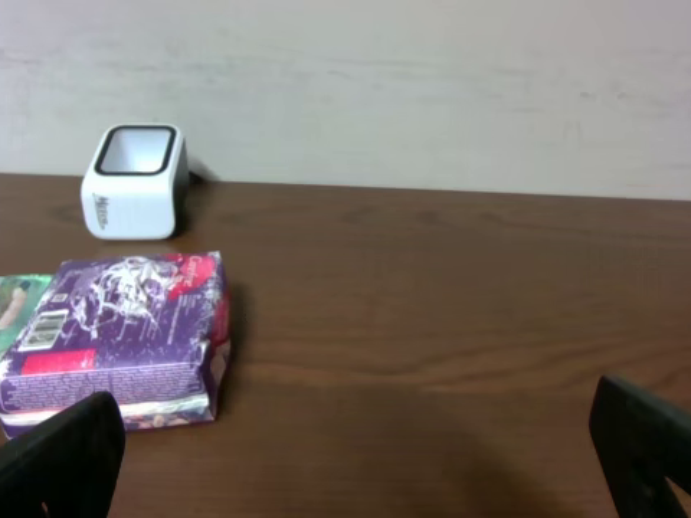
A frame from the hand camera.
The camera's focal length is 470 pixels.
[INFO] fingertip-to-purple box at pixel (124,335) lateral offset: left 5 inches
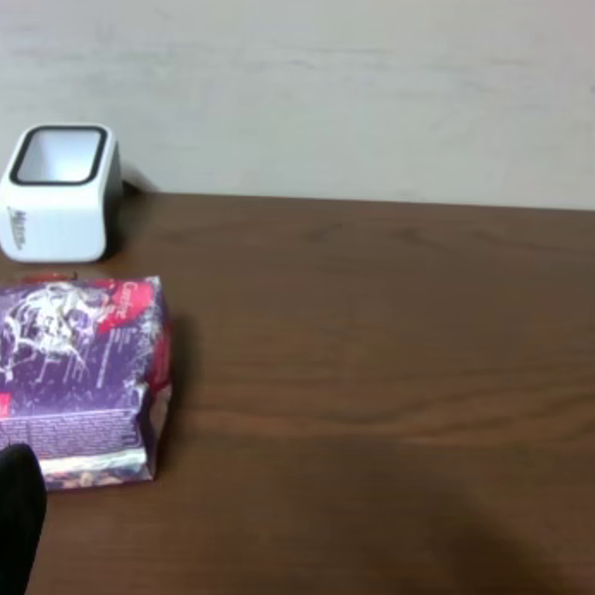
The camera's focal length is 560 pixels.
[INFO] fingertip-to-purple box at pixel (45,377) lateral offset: left 5 inches
